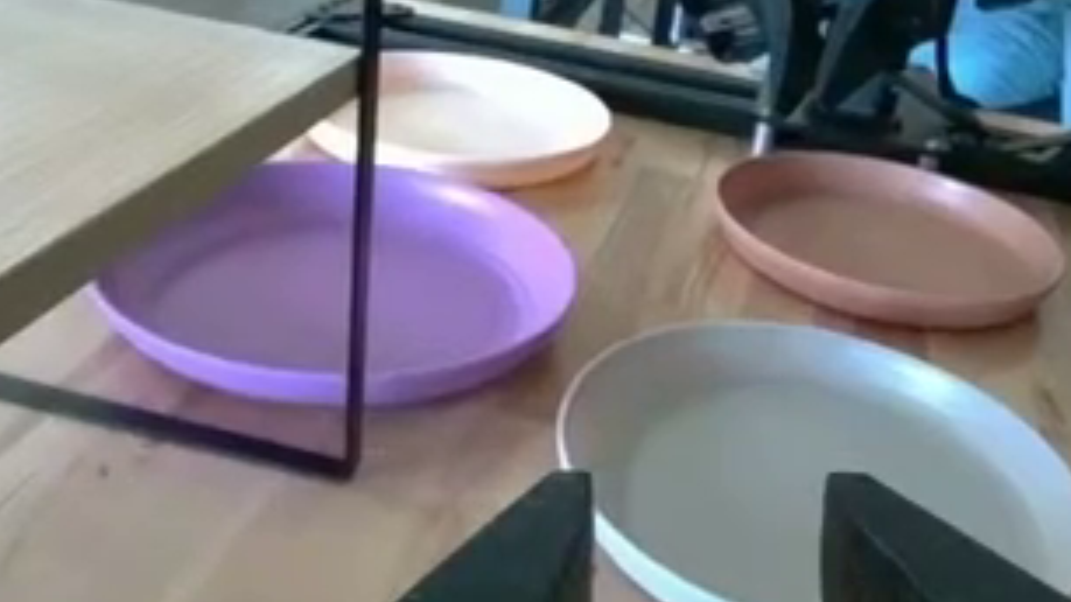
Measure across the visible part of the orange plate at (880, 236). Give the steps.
Physical size ≈ 18.2 cm
Edge pixels: (719, 200), (1055, 284)
Apparent size = √((1055 - 719)² + (284 - 200)²) = 346 px
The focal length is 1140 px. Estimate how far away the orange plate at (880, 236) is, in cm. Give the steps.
Distance from the camera = focal length × physical size / apparent size = 1140 × 18.2 / 346 = 60.0 cm
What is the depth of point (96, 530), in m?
0.34
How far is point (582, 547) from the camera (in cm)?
8.9
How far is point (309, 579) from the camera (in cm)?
33.5
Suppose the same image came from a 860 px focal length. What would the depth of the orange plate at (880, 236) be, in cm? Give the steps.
Distance from the camera = focal length × physical size / apparent size = 860 × 18.2 / 346 = 45.2 cm
